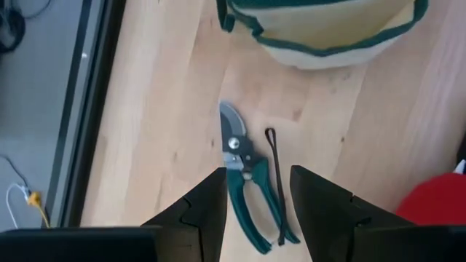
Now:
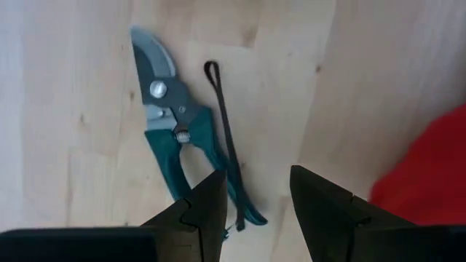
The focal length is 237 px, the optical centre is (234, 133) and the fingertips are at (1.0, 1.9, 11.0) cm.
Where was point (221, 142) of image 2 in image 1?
[273, 182]
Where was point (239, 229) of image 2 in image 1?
[280, 244]
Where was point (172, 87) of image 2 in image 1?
[243, 142]
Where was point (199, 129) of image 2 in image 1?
[258, 171]
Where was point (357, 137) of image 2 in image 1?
[369, 189]
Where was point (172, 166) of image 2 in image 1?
[238, 196]
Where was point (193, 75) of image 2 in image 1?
[257, 135]
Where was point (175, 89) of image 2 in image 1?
[244, 143]
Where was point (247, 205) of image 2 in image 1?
[287, 229]
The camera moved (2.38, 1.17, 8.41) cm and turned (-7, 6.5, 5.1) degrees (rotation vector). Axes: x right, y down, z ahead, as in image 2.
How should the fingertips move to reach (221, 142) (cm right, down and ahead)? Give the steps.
Same point in image 1: (273, 182)
Lens distortion: small
With the camera's turn undone = (273, 182) rotated by (7, -6.5, -5.1) degrees = (248, 150)
Shift in x = 248 - 221 = 27 px
Pixels from centre = 248 - 234 = 14 px
Depth = (focal length · move right - pixels from centre · move ahead) / shift = (237 · 2.38 - 14 · 8.41) / 27 = (564.06 - 117.74) / 27 = 446.32 / 27 = 16.5 cm
Right of the camera = (x - centre x) · depth / focal length = (221 - 234) · 16.5 / 237 = -0.9 cm
Down from the camera = (y - centre y) · depth / focal length = (142 - 133) · 16.5 / 237 = 0.6 cm
Offset = (right, down, depth) - fingertips = (-0.9, 0.6, 16.5) - (1.0, 1.9, 11.0) = (-1.9, -1.3, 5.5) cm
Between the fingers? no
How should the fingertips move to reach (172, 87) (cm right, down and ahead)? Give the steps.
Same point in image 1: (243, 142)
Lens distortion: small
With the camera's turn undone = (243, 142) rotated by (7, -6.5, -5.1) degrees = (216, 113)
Shift in x = 216 - 172 = 44 px
Pixels from centre = 216 - 234 = -18 px
Depth = (focal length · move right - pixels from centre · move ahead) / shift = (237 · 2.38 - (-18) · 8.41) / 44 = (564.06 - (-151.38)) / 44 = 715.44 / 44 = 16.3 cm
Right of the camera = (x - centre x) · depth / focal length = (172 - 234) · 16.3 / 237 = -4.3 cm
Down from the camera = (y - centre y) · depth / focal length = (87 - 133) · 16.3 / 237 = -3.2 cm
Offset = (right, down, depth) - fingertips = (-4.3, -3.2, 16.3) - (1.0, 1.9, 11.0) = (-5.3, -5.1, 5.3) cm
Between the fingers? no
